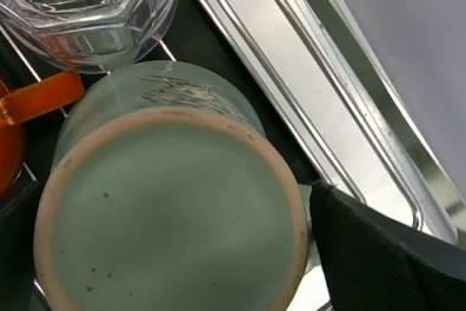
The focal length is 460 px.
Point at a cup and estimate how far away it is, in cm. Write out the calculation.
Pixel: (172, 225)
Opposite edges: (45, 184), (307, 259)
Size in pixels = √((307 − 45)² + (259 − 184)²) = 273 px
Actual size ≈ 7.2 cm
Depth = focal length × actual size / size in pixels = 460 × 7.2 / 273 = 12.1 cm
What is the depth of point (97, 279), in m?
0.12
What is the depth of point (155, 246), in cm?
12.3
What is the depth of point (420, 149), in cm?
32.0
